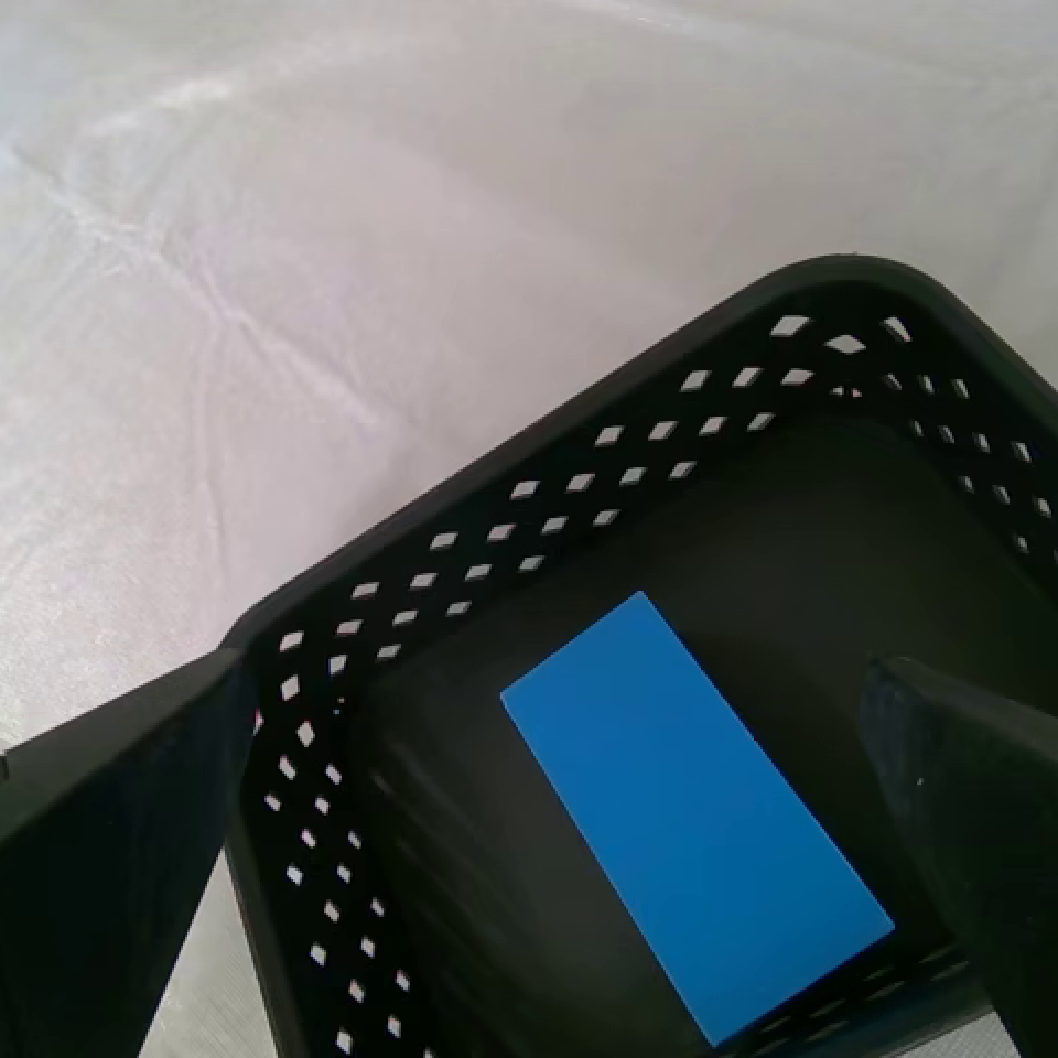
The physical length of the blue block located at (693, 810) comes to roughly 83 millimetres.
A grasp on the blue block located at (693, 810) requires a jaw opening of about 42 millimetres.
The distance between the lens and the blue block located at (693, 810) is 178 millimetres.
